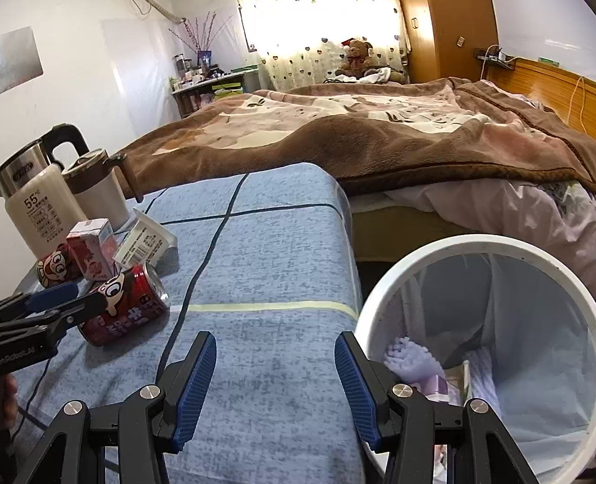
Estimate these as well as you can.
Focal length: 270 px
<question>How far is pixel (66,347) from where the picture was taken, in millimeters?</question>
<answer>I'd estimate 197mm.</answer>
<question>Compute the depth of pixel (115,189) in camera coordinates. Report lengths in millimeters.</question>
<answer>It's roughly 370mm from the lens.</answer>
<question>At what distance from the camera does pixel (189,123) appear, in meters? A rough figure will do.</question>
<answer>The camera is 1.05m from pixel (189,123).</answer>
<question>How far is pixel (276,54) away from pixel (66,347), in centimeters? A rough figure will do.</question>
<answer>Somewhere around 274cm.</answer>
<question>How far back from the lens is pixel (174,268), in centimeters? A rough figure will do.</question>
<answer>28cm.</answer>
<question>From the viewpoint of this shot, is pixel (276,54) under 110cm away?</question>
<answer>no</answer>
